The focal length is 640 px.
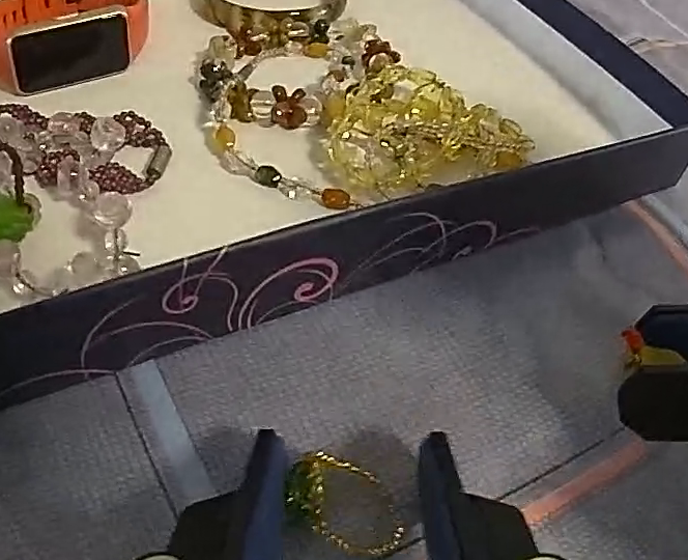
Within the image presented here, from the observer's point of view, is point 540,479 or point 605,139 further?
point 605,139

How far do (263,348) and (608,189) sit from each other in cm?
11.5

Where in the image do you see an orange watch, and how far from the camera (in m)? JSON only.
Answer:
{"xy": [59, 40], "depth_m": 0.185}

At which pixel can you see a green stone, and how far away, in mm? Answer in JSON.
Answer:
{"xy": [344, 502], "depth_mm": 124}

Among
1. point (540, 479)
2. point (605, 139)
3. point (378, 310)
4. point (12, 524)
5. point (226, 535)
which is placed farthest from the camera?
point (605, 139)

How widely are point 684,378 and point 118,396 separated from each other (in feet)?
0.40

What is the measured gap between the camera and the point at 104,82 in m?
0.20

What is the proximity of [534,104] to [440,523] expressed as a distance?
180 mm

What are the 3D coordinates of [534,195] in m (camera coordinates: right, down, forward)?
(0.050, -0.023, 0.163)

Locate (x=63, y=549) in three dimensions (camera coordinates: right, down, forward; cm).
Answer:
(-5.5, 5.2, 10.8)

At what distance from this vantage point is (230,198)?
0.17 meters

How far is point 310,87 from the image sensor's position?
0.21 meters

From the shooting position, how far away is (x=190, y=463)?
0.12 m

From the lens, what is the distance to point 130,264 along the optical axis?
152mm

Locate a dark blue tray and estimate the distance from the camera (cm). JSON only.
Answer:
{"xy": [240, 310], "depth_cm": 14.0}

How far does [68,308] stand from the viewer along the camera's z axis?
0.367 ft

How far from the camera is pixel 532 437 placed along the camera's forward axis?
0.14 meters

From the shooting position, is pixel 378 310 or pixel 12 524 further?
pixel 378 310

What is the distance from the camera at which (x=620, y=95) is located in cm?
22.2

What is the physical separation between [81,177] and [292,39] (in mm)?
100
